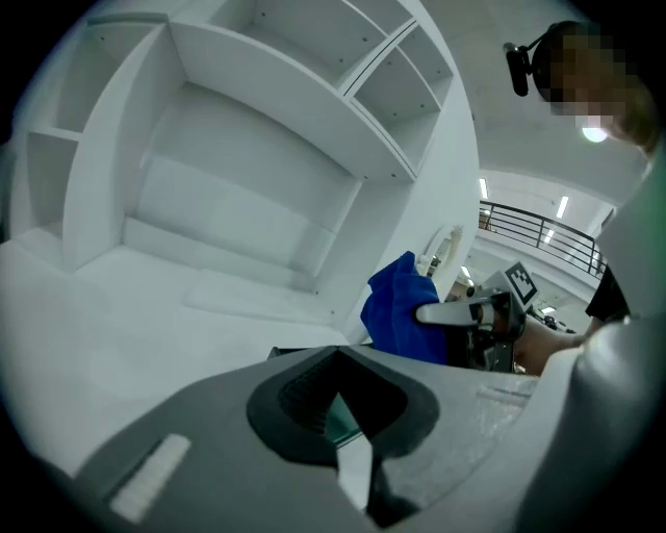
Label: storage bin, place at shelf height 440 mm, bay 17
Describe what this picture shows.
A fisheye view from a gripper shows an empty white shelving unit, with a blue cloth held in another gripper on the right and a person with a pixelated face beside it.
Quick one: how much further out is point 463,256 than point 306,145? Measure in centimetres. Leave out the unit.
106.7
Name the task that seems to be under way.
Wiping the white shelving unit
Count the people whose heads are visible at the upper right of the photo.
One
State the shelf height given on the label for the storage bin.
440 mm
